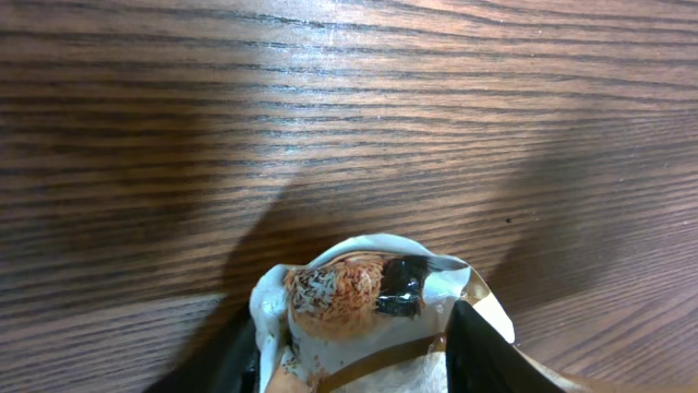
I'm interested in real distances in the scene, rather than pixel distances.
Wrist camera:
Estimate the distance that separates the point at x=163, y=31 and the point at x=104, y=280. Tell me briefly.
Just about 2.5 inches.
What distance separates the point at x=386, y=64 from the camera? Tell me briefly.
I'd estimate 4.0 inches.
Work out how far the point at x=163, y=31 is from the camera's viewpoint. Tell me briefly.
I'd estimate 3.2 inches.
What's nearer the camera in this picture, the point at x=468, y=167 or the point at x=632, y=180? Tell me briefly.
The point at x=468, y=167 is closer.
Is the point at x=345, y=353 at a shallower depth than the point at x=680, y=205?
Yes
What's the z-distance of the point at x=104, y=280 from the camera? Tell me briefly.
The camera is 3.6 inches from the point at x=104, y=280.
